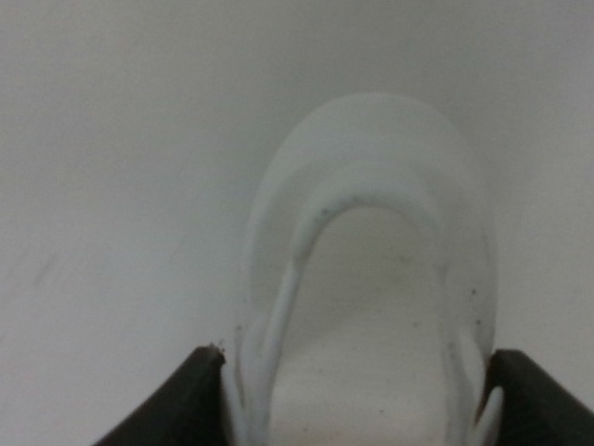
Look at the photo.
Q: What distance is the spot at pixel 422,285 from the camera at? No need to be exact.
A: 0.14m
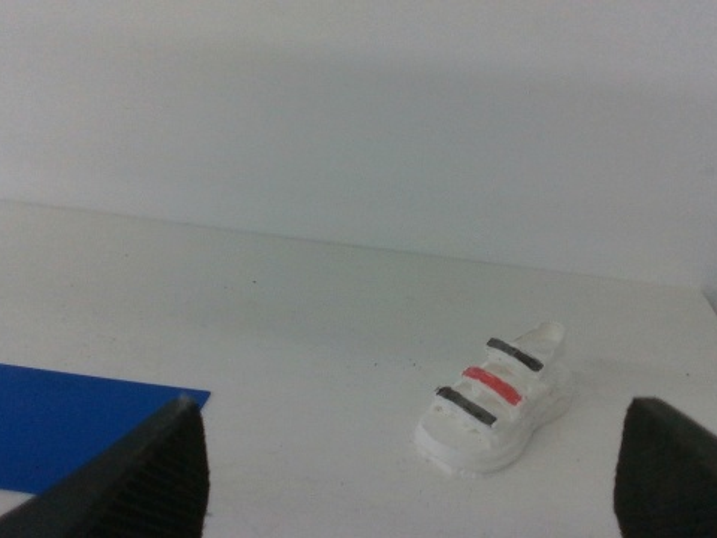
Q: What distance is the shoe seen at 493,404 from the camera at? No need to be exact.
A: 0.37m
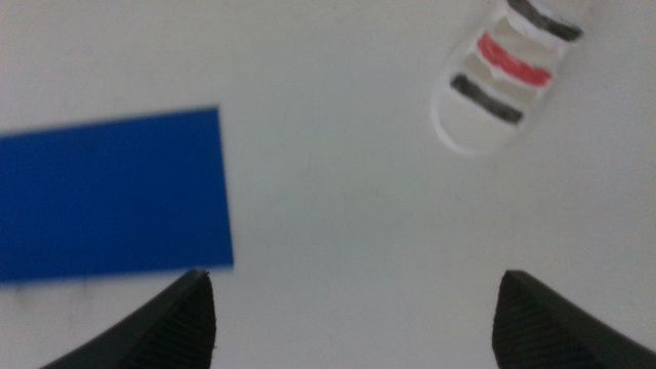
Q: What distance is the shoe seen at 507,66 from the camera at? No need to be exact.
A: 0.22m
